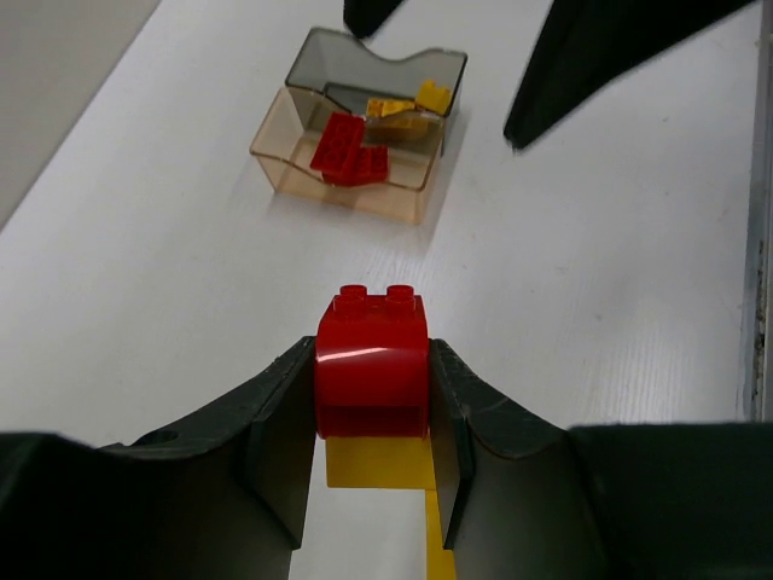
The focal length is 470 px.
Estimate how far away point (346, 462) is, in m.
0.142
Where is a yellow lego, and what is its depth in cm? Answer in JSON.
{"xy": [433, 97], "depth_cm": 45.0}
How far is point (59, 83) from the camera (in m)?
0.482
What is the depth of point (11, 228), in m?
0.463
